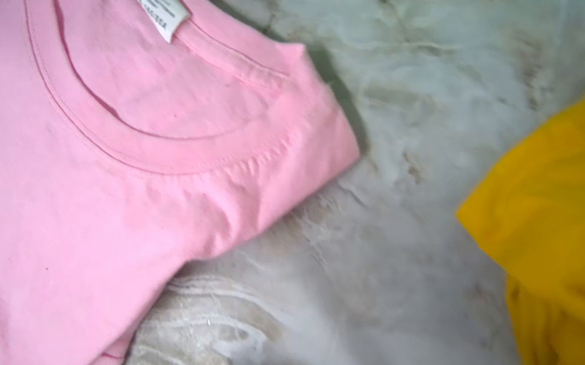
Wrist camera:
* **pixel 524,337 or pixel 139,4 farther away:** pixel 139,4
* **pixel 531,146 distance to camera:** 0.16 m
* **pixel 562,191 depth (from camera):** 0.15 m
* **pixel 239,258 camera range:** 0.18 m
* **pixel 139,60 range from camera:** 0.18 m
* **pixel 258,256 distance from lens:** 0.18 m
